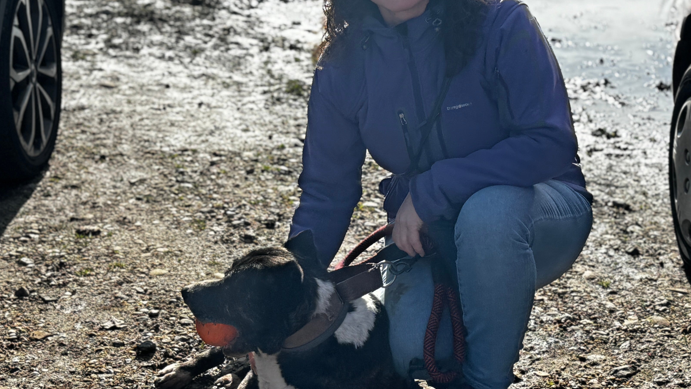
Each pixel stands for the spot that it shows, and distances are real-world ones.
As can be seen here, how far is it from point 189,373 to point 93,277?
863 mm

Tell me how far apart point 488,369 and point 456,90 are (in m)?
0.75

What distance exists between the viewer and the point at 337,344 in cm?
255

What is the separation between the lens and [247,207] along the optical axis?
14.6 feet

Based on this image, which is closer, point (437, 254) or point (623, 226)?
point (437, 254)

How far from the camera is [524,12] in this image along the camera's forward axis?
2.67 metres

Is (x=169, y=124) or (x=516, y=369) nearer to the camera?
(x=516, y=369)

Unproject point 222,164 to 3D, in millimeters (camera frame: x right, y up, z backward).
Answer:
(-601, 145, -4903)

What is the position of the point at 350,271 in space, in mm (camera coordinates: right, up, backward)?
(13, -206, -2677)

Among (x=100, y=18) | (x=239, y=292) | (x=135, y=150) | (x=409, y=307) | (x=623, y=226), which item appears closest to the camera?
(x=239, y=292)

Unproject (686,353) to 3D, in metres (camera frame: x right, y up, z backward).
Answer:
(1.14, -0.53, -3.31)

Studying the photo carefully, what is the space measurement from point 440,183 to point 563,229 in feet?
1.34

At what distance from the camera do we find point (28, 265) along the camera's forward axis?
389cm

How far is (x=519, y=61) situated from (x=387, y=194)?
617 mm

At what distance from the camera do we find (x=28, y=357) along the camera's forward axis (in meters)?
3.26

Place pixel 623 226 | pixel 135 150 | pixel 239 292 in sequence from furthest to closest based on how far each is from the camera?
pixel 135 150
pixel 623 226
pixel 239 292

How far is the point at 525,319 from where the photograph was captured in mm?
2593

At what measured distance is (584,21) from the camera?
297 inches

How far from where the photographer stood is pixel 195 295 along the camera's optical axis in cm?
237

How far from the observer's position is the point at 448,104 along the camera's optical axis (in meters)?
2.70

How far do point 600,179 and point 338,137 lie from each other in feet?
7.45

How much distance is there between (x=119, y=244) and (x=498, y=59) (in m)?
2.03

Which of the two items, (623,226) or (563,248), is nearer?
(563,248)
